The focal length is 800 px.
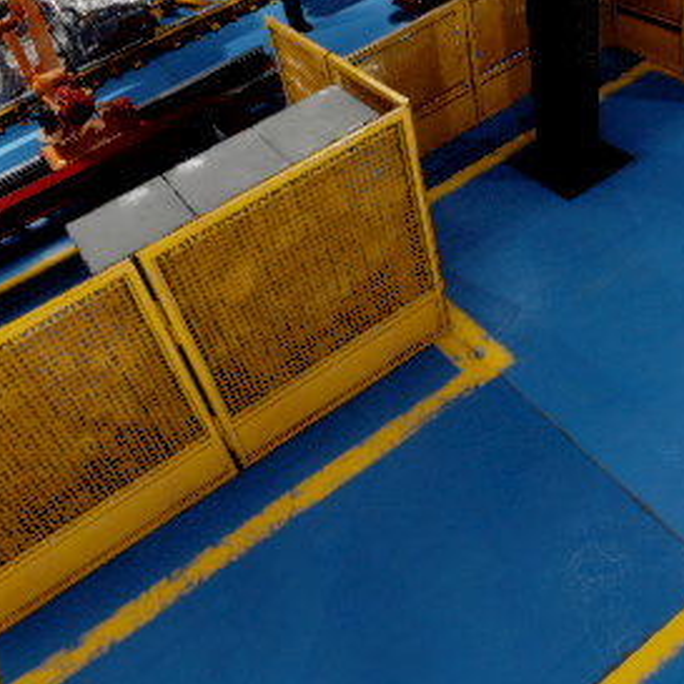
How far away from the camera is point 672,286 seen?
21.6ft

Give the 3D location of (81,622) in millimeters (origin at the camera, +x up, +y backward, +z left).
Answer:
(-1801, -5833, 1770)

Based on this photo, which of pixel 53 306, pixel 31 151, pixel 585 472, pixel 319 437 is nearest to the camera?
pixel 53 306

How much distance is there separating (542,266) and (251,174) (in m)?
3.05

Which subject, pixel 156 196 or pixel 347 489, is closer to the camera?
pixel 156 196

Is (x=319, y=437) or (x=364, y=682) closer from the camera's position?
(x=364, y=682)

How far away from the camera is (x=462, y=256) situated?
285 inches

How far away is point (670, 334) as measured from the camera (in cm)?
631

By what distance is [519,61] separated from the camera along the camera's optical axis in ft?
26.9

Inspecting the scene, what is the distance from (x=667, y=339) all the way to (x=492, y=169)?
2502mm

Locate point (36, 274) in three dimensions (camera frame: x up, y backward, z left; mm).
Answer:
(743, -8272, 3212)

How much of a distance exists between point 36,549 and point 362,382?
2.58 meters

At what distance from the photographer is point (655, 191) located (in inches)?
286

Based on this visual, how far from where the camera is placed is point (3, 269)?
844 cm

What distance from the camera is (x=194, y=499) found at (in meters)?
6.21

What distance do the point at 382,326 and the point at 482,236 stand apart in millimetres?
1702

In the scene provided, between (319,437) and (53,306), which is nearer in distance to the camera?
(53,306)

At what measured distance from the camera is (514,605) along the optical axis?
5.36 m

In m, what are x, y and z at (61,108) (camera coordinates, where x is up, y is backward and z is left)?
(2.51, -8.14, 3.03)

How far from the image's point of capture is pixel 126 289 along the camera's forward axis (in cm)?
474

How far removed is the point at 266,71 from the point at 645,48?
4313 millimetres

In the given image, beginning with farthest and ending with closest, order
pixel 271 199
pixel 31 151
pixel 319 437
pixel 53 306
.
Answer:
pixel 31 151
pixel 319 437
pixel 271 199
pixel 53 306

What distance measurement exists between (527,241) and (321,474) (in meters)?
2.76
